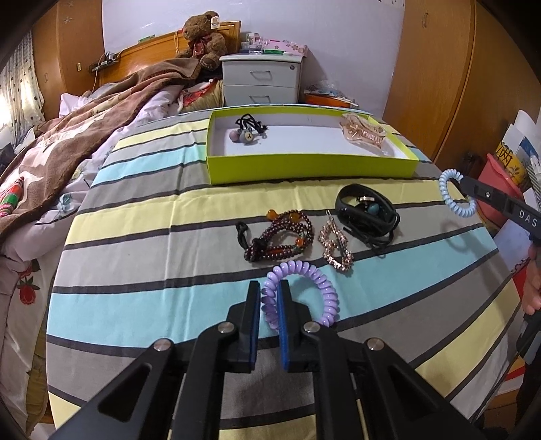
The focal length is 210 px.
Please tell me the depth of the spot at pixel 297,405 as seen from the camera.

9.3cm.

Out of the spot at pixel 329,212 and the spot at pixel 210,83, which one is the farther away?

The spot at pixel 210,83.

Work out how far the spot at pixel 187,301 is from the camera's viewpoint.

13.4cm.

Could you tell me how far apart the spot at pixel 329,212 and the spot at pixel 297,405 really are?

16.4cm.

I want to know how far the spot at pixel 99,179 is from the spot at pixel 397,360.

35.5cm.

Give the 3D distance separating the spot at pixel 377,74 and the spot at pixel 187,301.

161.5cm.

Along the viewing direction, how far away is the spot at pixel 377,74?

95.9cm.

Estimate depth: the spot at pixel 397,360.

5.1cm.

